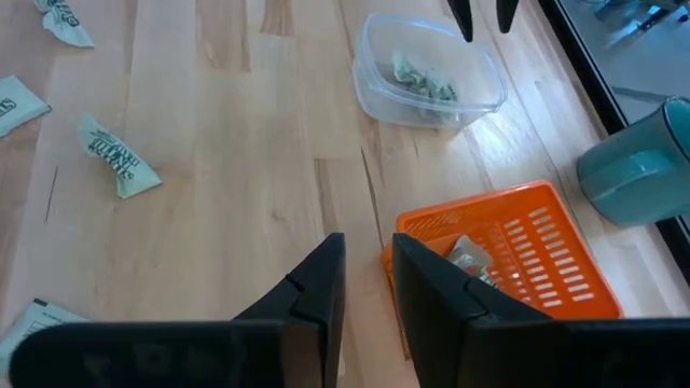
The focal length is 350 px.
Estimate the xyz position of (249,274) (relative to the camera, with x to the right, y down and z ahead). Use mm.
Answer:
(-60, 52, 226)

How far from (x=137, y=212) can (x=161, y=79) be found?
4.21 inches

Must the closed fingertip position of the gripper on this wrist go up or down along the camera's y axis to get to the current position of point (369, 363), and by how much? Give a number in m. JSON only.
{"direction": "down", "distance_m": 0.093}

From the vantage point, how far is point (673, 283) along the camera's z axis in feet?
1.21

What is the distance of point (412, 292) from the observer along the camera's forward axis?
8.9cm

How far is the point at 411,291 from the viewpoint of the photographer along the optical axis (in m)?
0.09

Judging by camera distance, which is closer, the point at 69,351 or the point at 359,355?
the point at 69,351

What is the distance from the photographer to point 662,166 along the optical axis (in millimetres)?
305

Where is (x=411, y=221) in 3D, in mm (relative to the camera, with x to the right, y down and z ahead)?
(42, 18, 221)

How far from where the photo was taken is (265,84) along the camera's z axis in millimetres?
292

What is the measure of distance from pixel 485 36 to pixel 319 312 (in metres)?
0.48

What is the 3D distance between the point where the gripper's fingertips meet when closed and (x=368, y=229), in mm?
161

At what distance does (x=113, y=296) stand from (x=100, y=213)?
0.167 ft

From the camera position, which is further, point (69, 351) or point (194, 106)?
point (194, 106)

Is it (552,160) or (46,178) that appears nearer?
(46,178)

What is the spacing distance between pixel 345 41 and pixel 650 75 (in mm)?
3254

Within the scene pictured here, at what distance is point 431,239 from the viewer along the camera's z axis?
0.28 metres

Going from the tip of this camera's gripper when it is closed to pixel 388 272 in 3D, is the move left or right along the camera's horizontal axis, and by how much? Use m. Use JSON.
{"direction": "right", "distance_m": 0.022}

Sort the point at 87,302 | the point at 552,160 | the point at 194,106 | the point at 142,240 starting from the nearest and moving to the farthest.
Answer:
1. the point at 87,302
2. the point at 142,240
3. the point at 194,106
4. the point at 552,160

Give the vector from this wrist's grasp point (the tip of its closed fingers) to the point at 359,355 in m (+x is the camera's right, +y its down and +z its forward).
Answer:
(0.000, 0.087, 0.119)

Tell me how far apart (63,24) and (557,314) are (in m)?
0.42

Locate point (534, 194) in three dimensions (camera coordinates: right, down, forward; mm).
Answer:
(152, 1, 280)

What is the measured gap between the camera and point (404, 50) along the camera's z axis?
37.3cm

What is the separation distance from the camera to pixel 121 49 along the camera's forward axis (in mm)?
259

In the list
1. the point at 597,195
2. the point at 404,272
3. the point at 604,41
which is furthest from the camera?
the point at 604,41

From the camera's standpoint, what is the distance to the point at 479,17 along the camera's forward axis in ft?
1.50

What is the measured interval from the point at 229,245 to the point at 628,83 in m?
3.10
